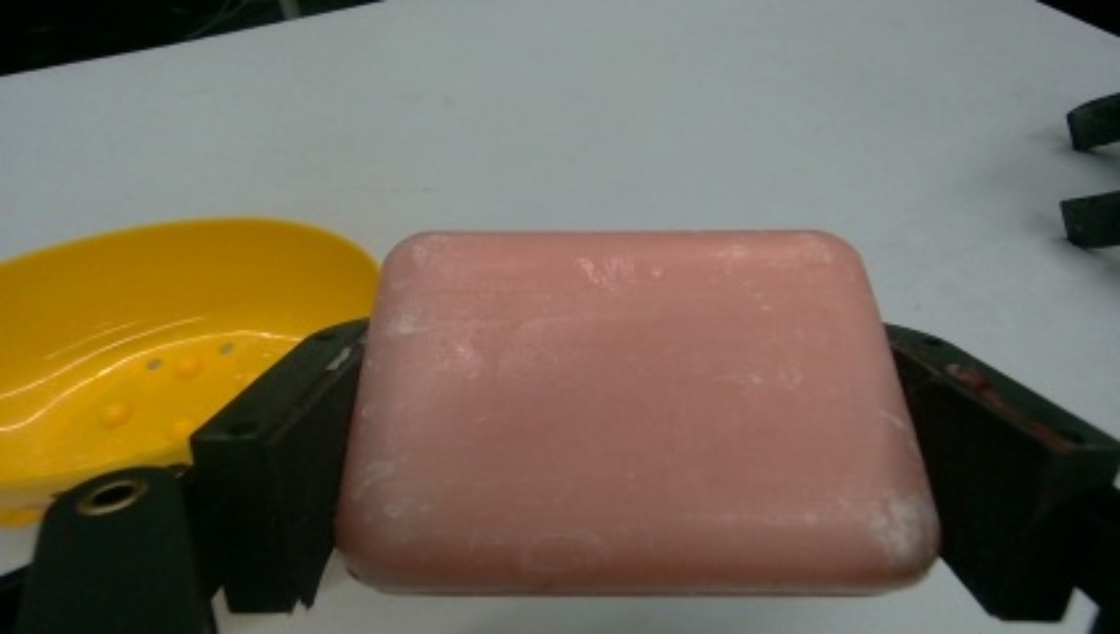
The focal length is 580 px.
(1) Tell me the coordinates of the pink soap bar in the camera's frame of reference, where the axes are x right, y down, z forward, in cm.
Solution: (0.8, 1.3, 6.5)
